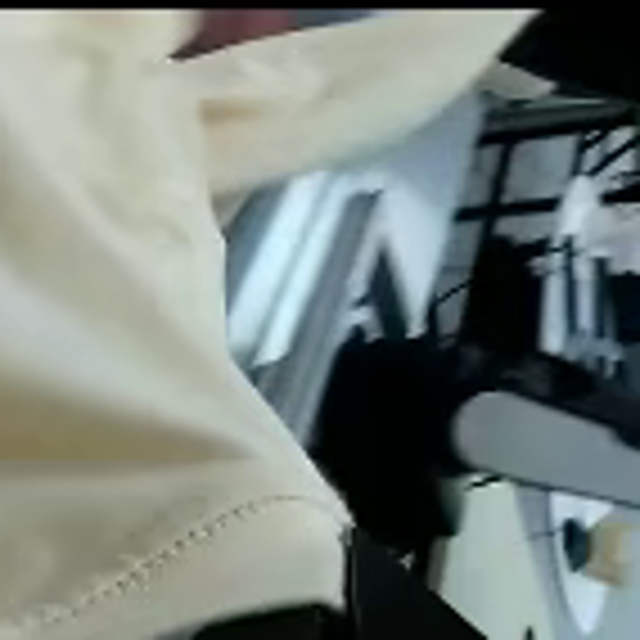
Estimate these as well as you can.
<question>Depth reading at the point at [511, 574]? Answer in centimetres.</question>
<answer>113.8 centimetres</answer>
<question>Find the distance between the point at [484, 561] and the camera. Answer in centimetres.</question>
<answer>102.8 centimetres</answer>
<question>How far off is the point at [281, 214] from whoever took this picture? Answer in centimetres.</question>
<answer>67.6 centimetres</answer>
